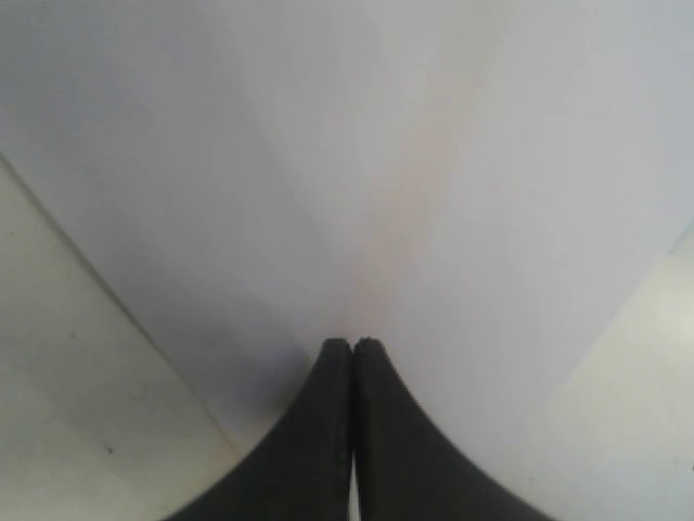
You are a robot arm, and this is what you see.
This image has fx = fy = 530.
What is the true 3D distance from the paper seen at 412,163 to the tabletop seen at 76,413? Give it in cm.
Around 9.2 cm.
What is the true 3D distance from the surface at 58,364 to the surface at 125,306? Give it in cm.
Around 1.5 cm.
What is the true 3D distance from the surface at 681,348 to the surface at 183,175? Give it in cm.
Around 22.2 cm.
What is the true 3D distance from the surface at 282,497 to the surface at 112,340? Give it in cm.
Around 5.4 cm.
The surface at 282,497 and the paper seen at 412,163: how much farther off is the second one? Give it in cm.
Around 7.4 cm.
